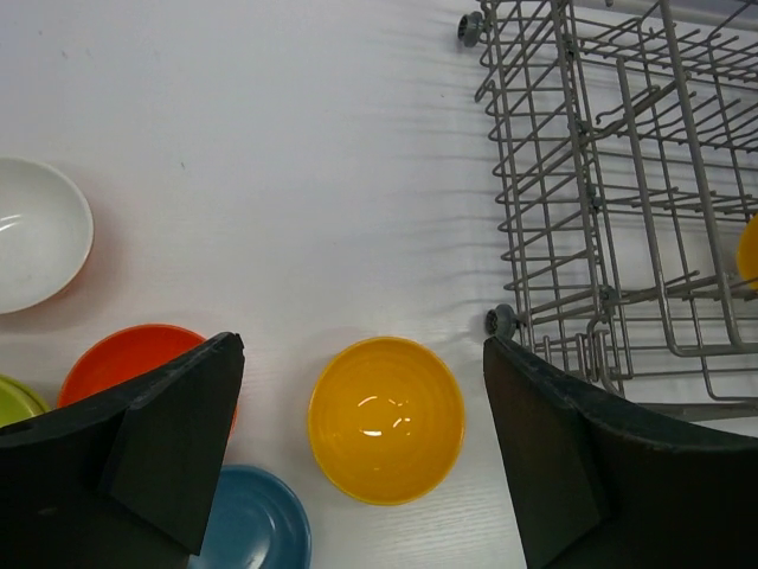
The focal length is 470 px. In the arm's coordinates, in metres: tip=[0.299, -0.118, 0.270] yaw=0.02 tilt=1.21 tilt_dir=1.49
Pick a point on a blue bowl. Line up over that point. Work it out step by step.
Blue bowl: at (258, 528)
Going straight down, the gripper lands at: (296, 400)
Error right in the picture ~ -0.025 m
Error up in the picture ~ -0.096 m
Picture right, in the arm's axes = (cos(yaw), sin(yaw)) = (cos(0.02), sin(0.02)) = (1.000, 0.020)
Picture up, in the arm's axes = (-sin(yaw), cos(yaw)) = (-0.020, 1.000)
Move = error right * picture right + error up * picture up = -0.025 * (1.000, 0.020) + (-0.096) * (-0.020, 1.000) = (-0.023, -0.097) m
Target = tip + move = (0.299, -0.118) + (-0.023, -0.097) = (0.276, -0.215) m
Distance to move = sqrt((-0.023)**2 + (-0.097)**2) = 0.100 m
Already lined up (within 0.02 m)? 0.100 >= 0.02, so no
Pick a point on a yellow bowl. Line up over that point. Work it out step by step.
Yellow bowl: at (385, 414)
Going straight down, the gripper lands at: (296, 400)
Error right in the picture ~ 0.071 m
Error up in the picture ~ -0.011 m
Picture right, in the arm's axes = (cos(yaw), sin(yaw)) = (cos(0.02), sin(0.02)) = (1.000, 0.020)
Picture up, in the arm's axes = (-sin(yaw), cos(yaw)) = (-0.020, 1.000)
Move = error right * picture right + error up * picture up = 0.071 * (1.000, 0.020) + (-0.011) * (-0.020, 1.000) = (0.071, -0.010) m
Target = tip + move = (0.299, -0.118) + (0.071, -0.010) = (0.370, -0.128) m
Distance to move = sqrt(0.071**2 + (-0.010)**2) = 0.072 m
Already lined up (within 0.02 m)? 0.072 >= 0.02, so no
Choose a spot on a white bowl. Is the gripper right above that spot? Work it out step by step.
White bowl: at (45, 216)
Going straight down, the gripper lands at: (296, 400)
Error right in the picture ~ -0.203 m
Error up in the picture ~ 0.134 m
Picture right, in the arm's axes = (cos(yaw), sin(yaw)) = (cos(0.02), sin(0.02)) = (1.000, 0.020)
Picture up, in the arm's axes = (-sin(yaw), cos(yaw)) = (-0.020, 1.000)
Move = error right * picture right + error up * picture up = -0.203 * (1.000, 0.020) + 0.134 * (-0.020, 1.000) = (-0.206, 0.130) m
Target = tip + move = (0.299, -0.118) + (-0.206, 0.130) = (0.093, 0.012) m
Distance to move = sqrt((-0.206)**2 + 0.130**2) = 0.244 m
Lined up (within 0.02 m)? 0.244 >= 0.02, so no
